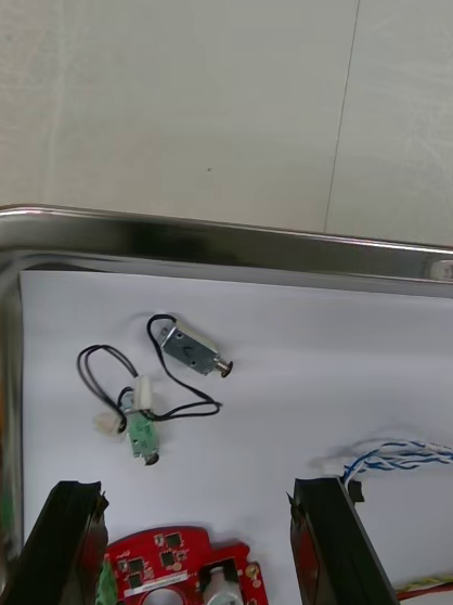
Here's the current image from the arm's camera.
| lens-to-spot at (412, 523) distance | 210 mm |
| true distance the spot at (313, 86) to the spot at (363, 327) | 91 mm |
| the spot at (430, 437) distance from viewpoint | 196 mm |
